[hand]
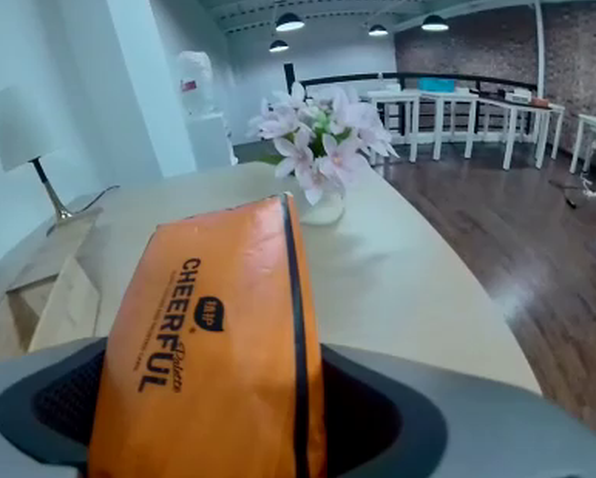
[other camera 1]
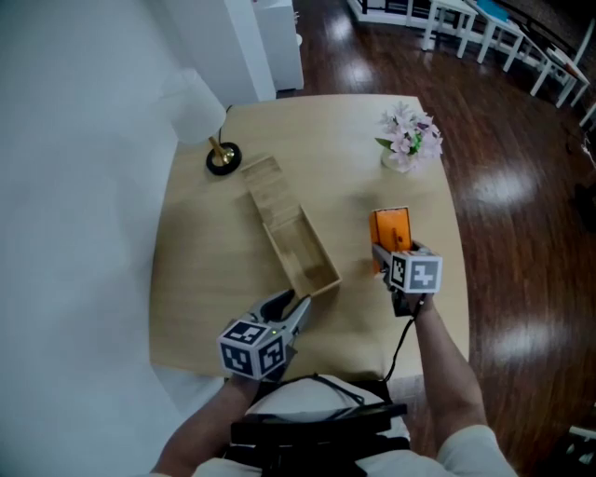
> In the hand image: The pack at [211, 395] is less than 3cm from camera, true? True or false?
false
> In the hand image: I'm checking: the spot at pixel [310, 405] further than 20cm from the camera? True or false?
false
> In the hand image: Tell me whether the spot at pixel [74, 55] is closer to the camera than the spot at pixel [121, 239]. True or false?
false
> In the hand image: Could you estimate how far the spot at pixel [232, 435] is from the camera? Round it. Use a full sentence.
The scene depth at the spot at pixel [232, 435] is 6cm.
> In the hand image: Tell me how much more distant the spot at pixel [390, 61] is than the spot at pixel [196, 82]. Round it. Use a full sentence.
Taking the spot at pixel [196, 82] as the reference, the spot at pixel [390, 61] is farther away by 309cm.
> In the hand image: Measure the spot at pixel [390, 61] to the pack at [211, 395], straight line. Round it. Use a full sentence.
The segment joining the spot at pixel [390, 61] and the pack at [211, 395] has a length of 606cm.
